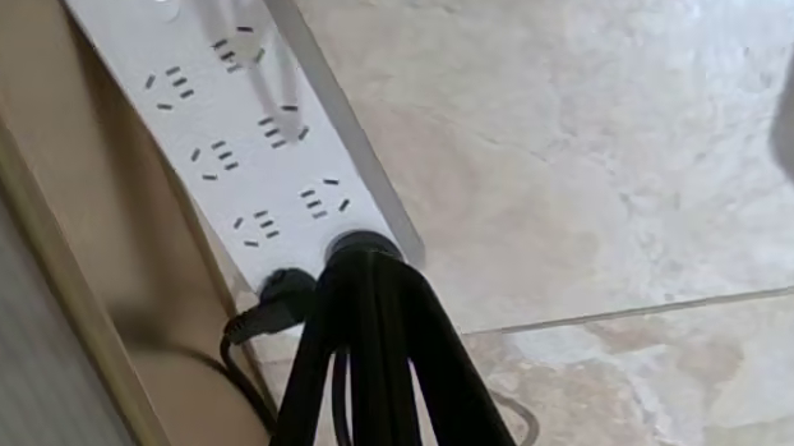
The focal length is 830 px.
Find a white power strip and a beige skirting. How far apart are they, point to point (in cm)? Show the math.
White power strip: pixel (232, 124), depth ≈ 42.8 cm
Beige skirting: pixel (42, 164), depth ≈ 39.5 cm
Offset in the image plane ≈ 9.2 cm
Depth offset = 42.8 − 39.5 = 3.3 cm
Total distance = √(offset in the image plane² + depth offset²) = √(9.2² + 3.3²) = 9.8 cm
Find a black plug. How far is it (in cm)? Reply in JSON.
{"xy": [272, 299], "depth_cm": 47.2}
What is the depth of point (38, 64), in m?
0.405
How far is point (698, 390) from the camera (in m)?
0.478
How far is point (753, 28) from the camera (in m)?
0.366
